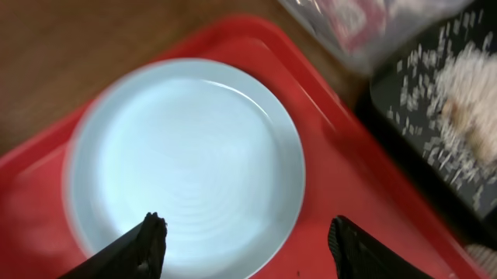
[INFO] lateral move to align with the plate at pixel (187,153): Left by 5 centimetres
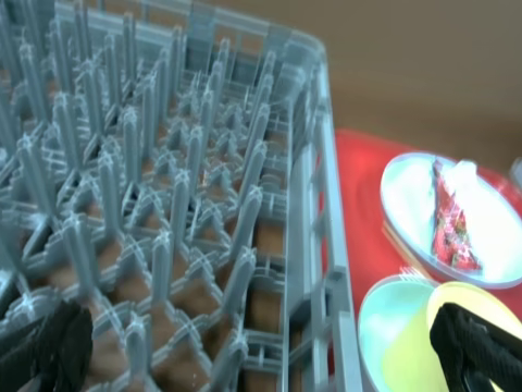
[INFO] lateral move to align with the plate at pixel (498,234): Right by 28 centimetres
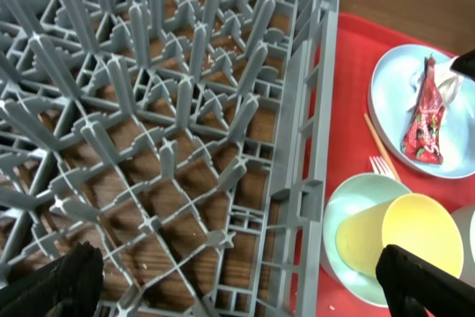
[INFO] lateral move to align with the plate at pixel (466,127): Right by 31 centimetres
